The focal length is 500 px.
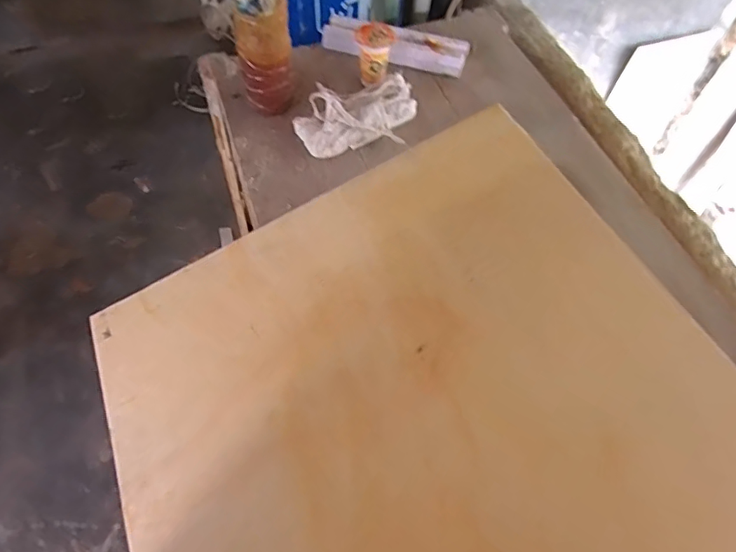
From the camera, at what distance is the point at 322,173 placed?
2.756 feet

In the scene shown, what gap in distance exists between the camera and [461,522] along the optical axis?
53.6cm

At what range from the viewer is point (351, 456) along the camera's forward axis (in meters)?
0.577

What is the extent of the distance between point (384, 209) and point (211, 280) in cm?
26.2

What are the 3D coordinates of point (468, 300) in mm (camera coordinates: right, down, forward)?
(121, 30, 610)

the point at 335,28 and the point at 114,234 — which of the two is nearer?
the point at 335,28

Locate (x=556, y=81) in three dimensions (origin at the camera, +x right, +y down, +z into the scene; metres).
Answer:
(0.497, -0.512, 1.331)

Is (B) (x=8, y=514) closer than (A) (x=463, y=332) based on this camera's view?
No

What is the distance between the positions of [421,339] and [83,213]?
5.203 ft

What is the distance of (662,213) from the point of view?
1.109 m

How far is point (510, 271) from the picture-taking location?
2.003 ft

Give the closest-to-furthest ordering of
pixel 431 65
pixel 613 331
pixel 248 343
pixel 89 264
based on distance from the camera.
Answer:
1. pixel 613 331
2. pixel 248 343
3. pixel 431 65
4. pixel 89 264

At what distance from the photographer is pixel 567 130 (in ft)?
2.955

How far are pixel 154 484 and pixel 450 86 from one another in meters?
0.815

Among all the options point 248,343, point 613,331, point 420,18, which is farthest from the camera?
point 420,18

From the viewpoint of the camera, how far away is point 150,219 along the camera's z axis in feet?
5.704

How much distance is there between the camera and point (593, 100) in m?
1.269

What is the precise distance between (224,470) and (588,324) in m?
0.451

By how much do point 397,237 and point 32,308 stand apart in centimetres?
138.5

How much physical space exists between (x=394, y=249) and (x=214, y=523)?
0.383m

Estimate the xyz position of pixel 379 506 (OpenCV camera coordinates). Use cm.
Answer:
(1.2, 25.2, 55.3)

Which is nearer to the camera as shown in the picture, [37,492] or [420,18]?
[420,18]

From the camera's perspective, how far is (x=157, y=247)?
165.2cm
